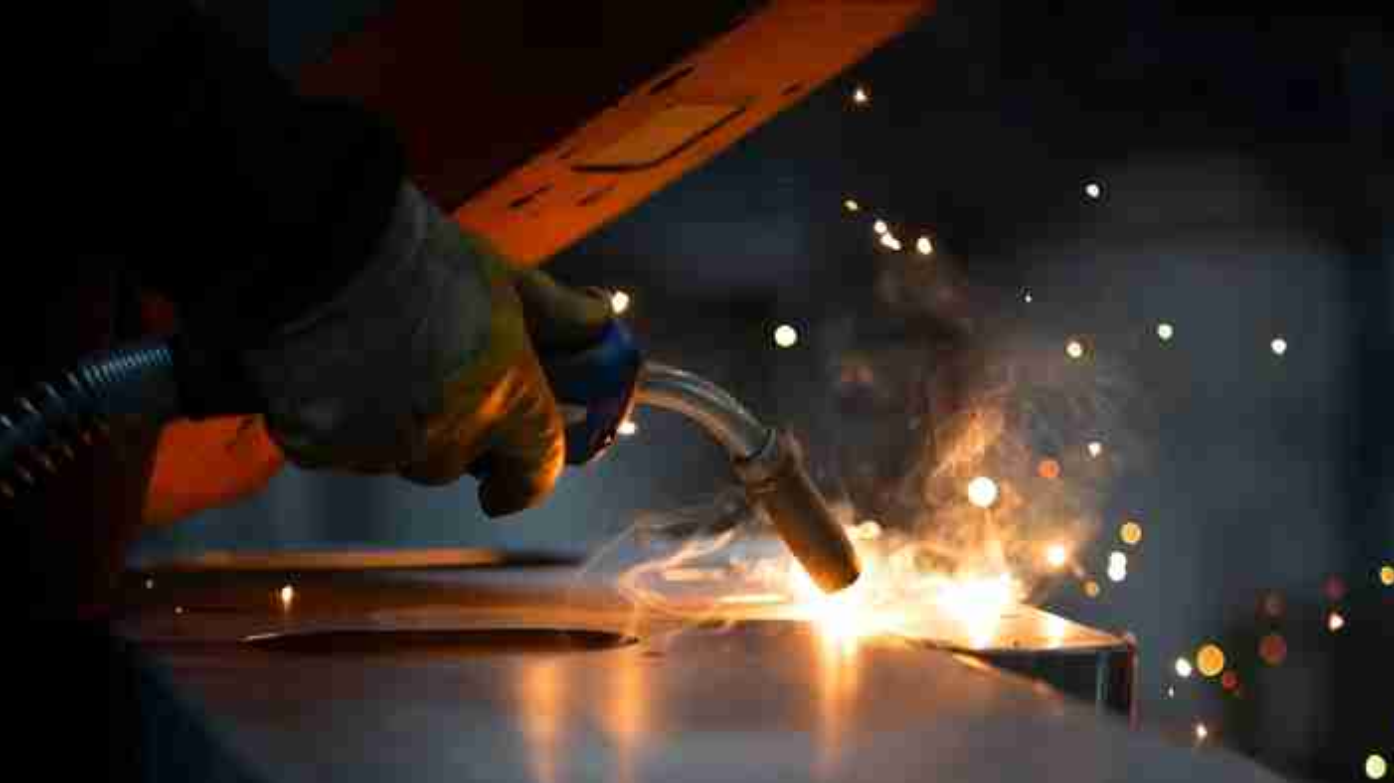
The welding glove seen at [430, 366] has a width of 0.5 feet.
